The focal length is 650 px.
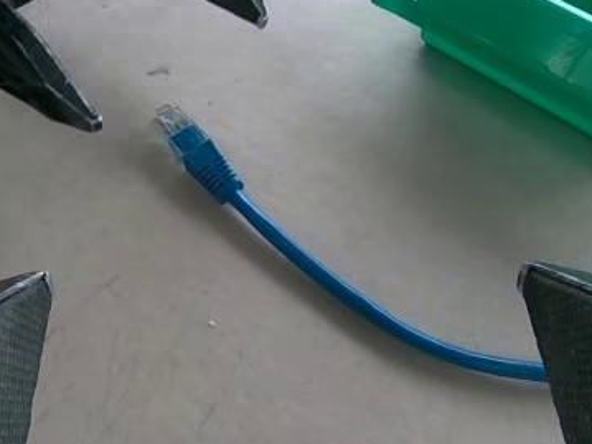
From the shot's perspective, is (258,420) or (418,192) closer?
(258,420)

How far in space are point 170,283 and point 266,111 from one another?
0.080 metres

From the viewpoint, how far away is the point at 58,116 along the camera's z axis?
20.0cm

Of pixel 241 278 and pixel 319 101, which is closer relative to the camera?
pixel 241 278

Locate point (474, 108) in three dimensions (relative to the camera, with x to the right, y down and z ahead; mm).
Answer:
(66, -42, 250)

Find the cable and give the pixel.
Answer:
[366,302]

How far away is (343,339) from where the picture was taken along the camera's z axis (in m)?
0.184

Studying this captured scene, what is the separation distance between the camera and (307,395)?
6.80 inches

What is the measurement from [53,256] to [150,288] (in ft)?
0.104

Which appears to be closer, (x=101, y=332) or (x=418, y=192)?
(x=101, y=332)

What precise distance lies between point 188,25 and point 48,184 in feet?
0.321

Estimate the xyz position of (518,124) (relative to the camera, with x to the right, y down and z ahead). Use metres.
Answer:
(0.081, -0.036, 0.247)

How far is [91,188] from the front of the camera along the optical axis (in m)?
0.207

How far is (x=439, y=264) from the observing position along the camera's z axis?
0.203 meters

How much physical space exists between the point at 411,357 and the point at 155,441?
72 millimetres

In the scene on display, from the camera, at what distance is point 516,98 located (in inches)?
10.10

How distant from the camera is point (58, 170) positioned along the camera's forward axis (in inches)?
8.26

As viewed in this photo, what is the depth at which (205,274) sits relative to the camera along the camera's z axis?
192 mm
